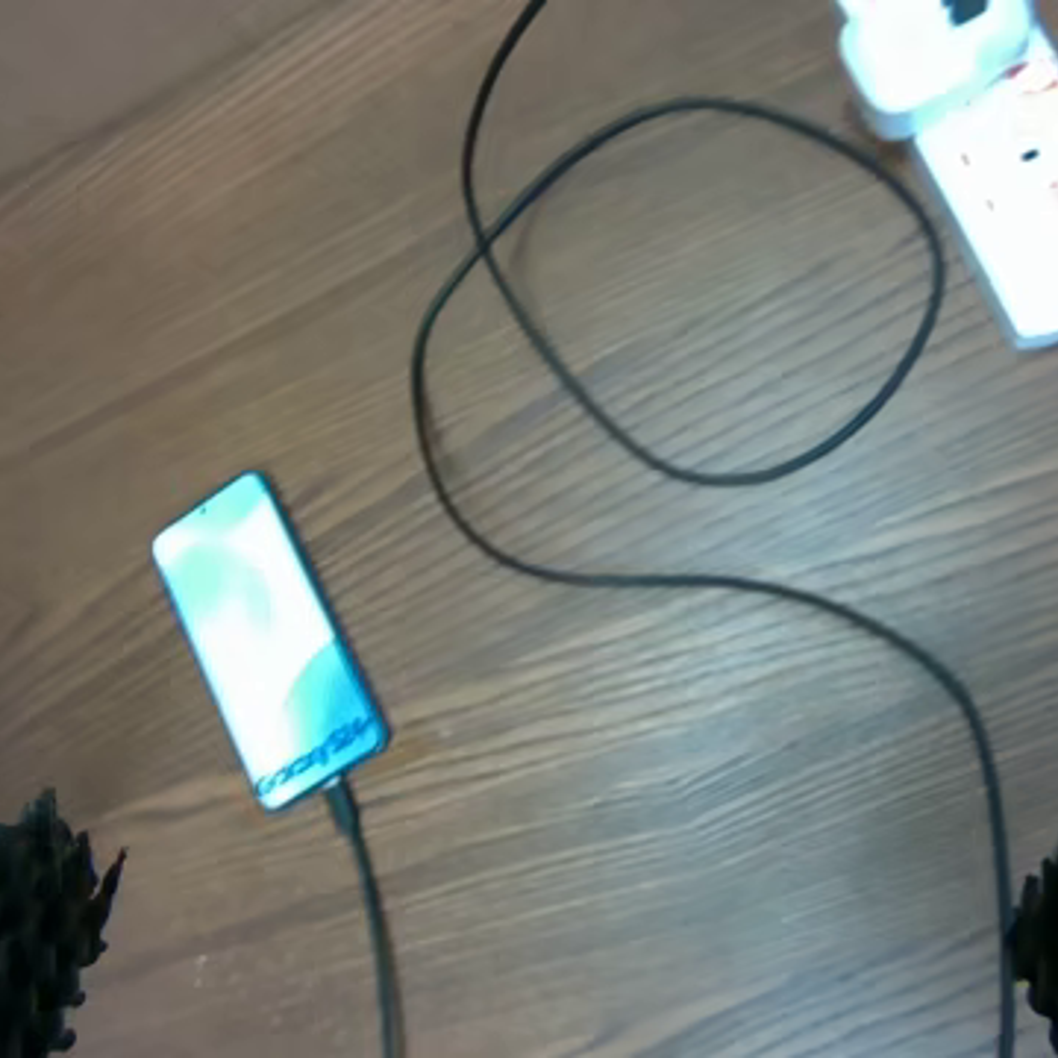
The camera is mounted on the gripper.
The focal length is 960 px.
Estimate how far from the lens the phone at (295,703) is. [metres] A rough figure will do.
0.46
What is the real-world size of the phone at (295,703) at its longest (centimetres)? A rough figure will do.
15
